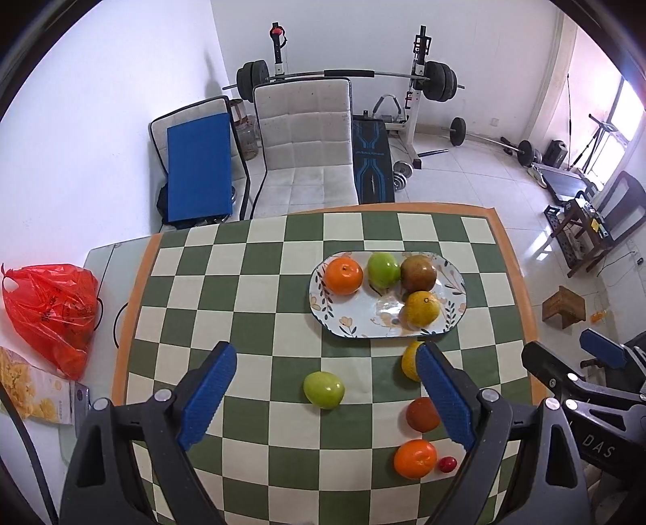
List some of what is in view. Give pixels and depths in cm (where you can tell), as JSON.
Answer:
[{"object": "pale tiled floor", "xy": [477, 178], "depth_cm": 165.2}, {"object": "window", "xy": [630, 109]}, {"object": "barbell rack", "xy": [420, 81], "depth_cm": 126.9}]

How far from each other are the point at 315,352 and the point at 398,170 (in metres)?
1.564

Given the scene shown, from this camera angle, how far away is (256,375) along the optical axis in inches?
14.46

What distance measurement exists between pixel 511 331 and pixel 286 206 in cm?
85.7

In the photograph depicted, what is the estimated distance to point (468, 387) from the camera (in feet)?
0.241

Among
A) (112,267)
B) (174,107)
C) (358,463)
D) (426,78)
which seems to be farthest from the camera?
(426,78)

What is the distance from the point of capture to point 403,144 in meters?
1.861

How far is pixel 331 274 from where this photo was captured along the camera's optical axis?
1.287 ft

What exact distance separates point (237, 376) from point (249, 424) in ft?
0.275

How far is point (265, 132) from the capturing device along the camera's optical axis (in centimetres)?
91.6

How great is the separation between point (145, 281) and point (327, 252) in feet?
1.390

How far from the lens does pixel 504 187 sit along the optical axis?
5.272 ft

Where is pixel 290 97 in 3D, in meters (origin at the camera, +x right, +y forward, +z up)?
(-0.137, 0.799, 0.704)

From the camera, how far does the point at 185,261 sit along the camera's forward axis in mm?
483

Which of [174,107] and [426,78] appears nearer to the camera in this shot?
[174,107]

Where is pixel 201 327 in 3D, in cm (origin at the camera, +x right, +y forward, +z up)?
(-22.8, 40.9, -9.8)

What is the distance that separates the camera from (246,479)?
0.913 ft

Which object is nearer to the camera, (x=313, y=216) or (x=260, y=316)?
(x=260, y=316)
